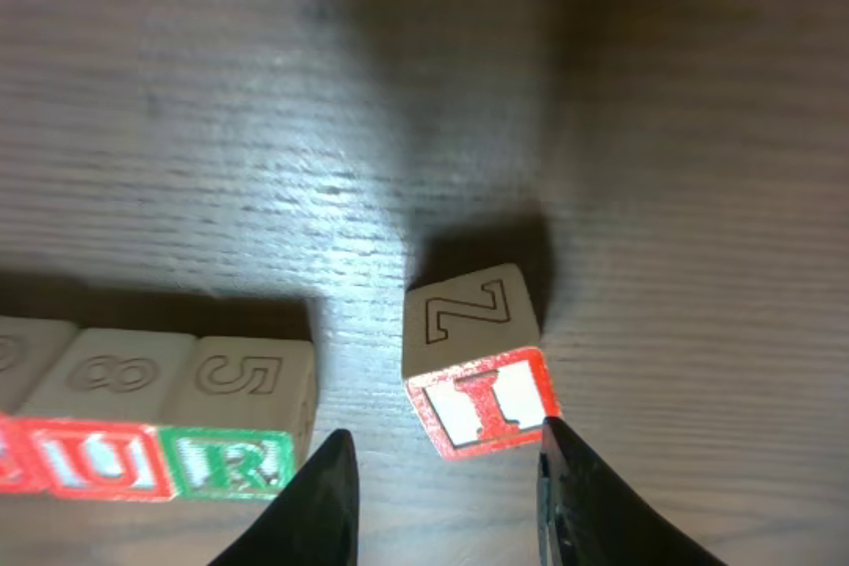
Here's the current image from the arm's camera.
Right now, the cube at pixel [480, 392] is 2.2 centimeters from the gripper tips.
